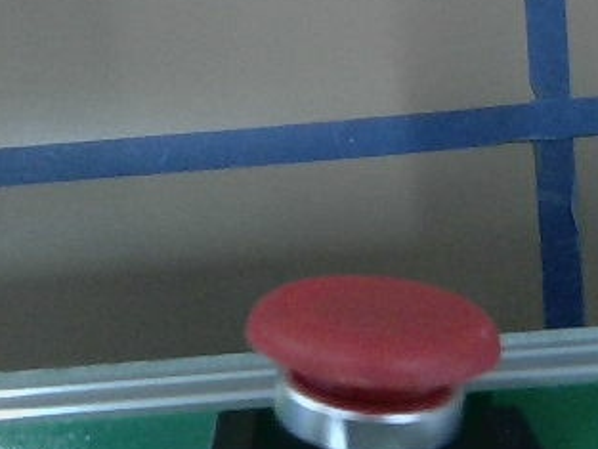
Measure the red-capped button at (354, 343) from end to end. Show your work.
Physical size ≈ 3.9 cm
Endpoints: (251, 343), (499, 343)
Size in the image = 499 - 251 = 248 px
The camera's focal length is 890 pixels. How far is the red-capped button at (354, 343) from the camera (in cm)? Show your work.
Depth = focal length · physical size / size in the image = 890 · 3.9 / 248 = 14.0 cm
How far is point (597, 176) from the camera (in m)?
0.23
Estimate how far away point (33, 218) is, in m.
0.23
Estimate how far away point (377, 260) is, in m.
0.23
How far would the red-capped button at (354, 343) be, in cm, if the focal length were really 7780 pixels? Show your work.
Depth = focal length · physical size / size in the image = 7780 · 3.9 / 248 = 122.3 cm
